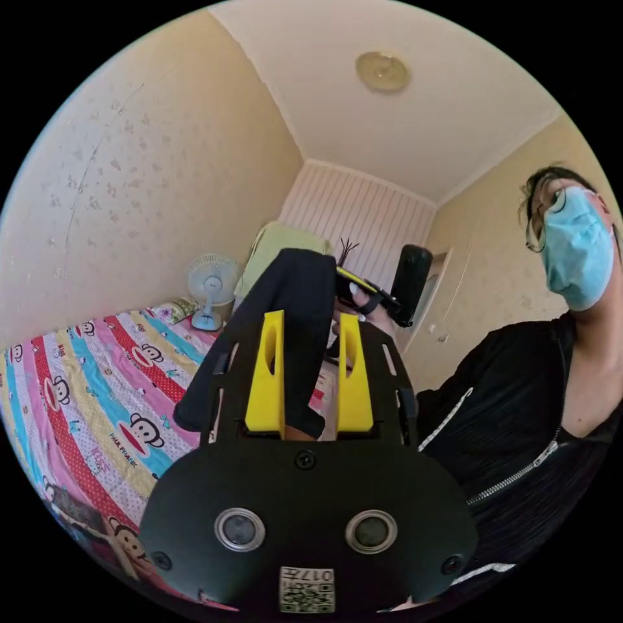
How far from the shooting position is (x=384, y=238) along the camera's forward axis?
2.451 m

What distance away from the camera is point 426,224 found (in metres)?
2.308

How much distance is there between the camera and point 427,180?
178.0 cm

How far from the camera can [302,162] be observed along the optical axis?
2262 millimetres

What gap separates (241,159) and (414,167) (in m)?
2.074

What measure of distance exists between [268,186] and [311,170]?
0.999 m

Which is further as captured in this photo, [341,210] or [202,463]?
[341,210]

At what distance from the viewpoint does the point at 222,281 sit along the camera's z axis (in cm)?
134.7

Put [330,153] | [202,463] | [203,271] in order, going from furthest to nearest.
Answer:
[330,153]
[203,271]
[202,463]

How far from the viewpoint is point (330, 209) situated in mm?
2492

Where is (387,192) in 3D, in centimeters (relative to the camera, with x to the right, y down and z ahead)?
(114.7, -194.6, 230.5)

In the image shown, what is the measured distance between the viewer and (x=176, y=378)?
0.858 m

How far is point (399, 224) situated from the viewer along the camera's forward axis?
2380 millimetres

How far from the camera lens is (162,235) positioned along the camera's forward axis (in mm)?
1064

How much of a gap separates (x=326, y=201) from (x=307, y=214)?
1.202ft

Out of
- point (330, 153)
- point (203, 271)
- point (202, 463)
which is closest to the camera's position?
point (202, 463)

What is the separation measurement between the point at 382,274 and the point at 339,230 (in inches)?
36.13

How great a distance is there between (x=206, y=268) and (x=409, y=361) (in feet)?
6.895

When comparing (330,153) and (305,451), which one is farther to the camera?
(330,153)

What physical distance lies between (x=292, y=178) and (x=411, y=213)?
1891 millimetres

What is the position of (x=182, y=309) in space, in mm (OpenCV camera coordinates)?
(-1158, -75, 1367)

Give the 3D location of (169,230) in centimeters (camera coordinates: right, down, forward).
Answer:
(-116.9, -71.3, 109.9)

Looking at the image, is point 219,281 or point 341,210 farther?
point 341,210
